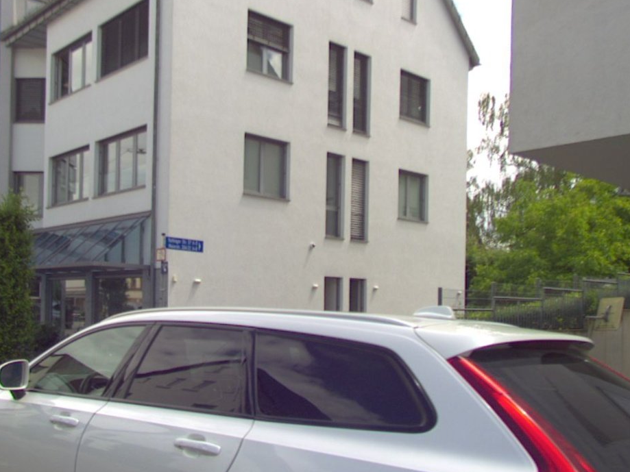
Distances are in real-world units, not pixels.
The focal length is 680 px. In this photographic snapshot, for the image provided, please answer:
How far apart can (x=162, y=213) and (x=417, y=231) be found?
398 inches

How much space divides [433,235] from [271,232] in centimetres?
763

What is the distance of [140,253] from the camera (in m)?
16.9

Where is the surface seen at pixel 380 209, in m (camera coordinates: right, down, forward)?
(2.01, -0.76, 22.10)

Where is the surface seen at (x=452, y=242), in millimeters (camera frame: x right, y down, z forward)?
(4804, 248, 25073)

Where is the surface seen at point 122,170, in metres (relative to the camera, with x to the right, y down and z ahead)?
(-5.25, -1.74, 18.30)

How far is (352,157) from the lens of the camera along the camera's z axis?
69.8 feet

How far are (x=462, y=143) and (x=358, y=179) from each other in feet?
18.8

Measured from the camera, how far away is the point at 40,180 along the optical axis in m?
25.0

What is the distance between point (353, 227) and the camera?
2138 cm

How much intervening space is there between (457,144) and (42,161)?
14705 millimetres

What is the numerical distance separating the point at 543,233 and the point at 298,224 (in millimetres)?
16092

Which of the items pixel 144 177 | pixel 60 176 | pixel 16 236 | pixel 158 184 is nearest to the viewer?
pixel 16 236

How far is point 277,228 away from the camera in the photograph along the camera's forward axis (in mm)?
18779

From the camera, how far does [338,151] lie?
2079 centimetres

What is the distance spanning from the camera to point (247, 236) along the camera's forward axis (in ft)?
58.8

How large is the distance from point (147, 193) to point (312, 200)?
5048 millimetres

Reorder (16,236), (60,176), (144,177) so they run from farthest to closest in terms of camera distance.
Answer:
1. (60,176)
2. (144,177)
3. (16,236)

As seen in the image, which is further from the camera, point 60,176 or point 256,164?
point 60,176

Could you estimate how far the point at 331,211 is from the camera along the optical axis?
20853 millimetres

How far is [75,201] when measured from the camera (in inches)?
786

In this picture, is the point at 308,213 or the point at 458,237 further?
the point at 458,237

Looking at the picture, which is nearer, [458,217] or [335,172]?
[335,172]
